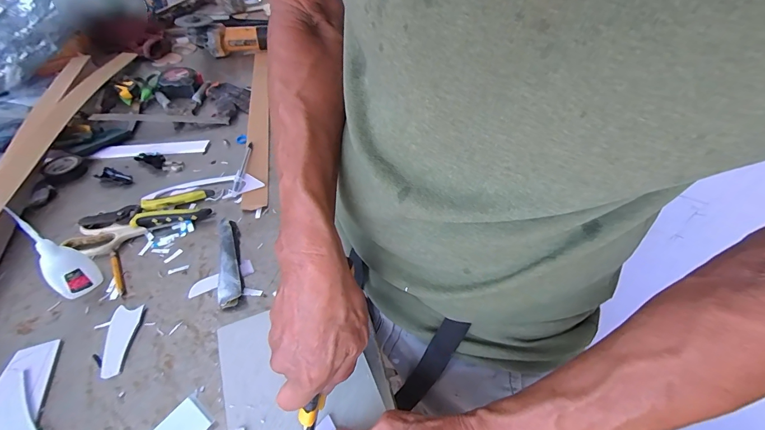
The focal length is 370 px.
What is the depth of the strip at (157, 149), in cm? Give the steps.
Edges: (92, 154), (208, 147)
Actual size across the line of sight ≈ 21.0 cm
Apparent size = √((208 − 92)² + (154 − 147)²) = 116 px
Depth = focal length × actual size ÷ apparent size = 370 × 21.0 ÷ 116 = 67.0 cm
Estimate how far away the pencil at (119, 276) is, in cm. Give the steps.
Edges: (113, 251), (122, 296)
Actual size across the line of sight ≈ 5.8 cm
Apparent size = √((122 − 113)² + (296 − 251)²) = 46 px
Depth = focal length × actual size ÷ apparent size = 370 × 5.8 ÷ 46 = 46.7 cm
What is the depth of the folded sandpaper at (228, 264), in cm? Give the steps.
Edges: (228, 219), (228, 308)
Actual size across the line of sight ≈ 11.2 cm
Apparent size = 308 − 219 = 89 px
Depth = focal length × actual size ÷ apparent size = 370 × 11.2 ÷ 89 = 46.6 cm
